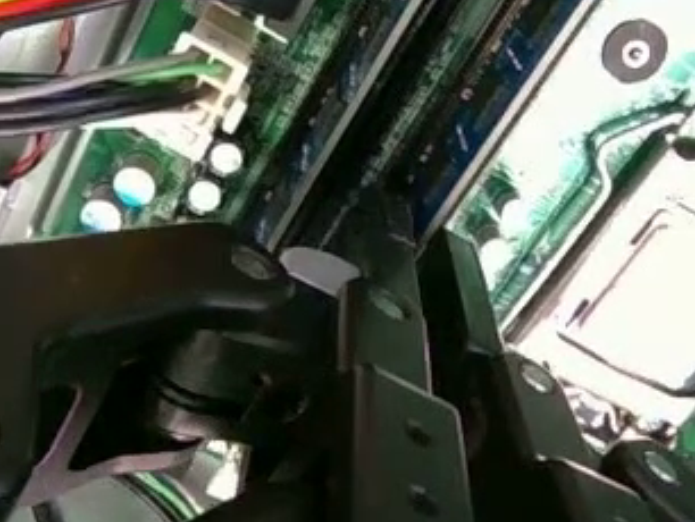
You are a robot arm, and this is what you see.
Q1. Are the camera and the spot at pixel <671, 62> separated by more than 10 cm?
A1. Yes

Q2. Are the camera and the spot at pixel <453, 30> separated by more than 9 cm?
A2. Yes

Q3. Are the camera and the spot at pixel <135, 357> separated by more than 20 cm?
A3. No

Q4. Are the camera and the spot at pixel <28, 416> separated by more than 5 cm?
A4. Yes

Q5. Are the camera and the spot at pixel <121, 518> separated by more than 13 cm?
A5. Yes

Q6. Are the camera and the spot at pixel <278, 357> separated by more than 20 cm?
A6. No

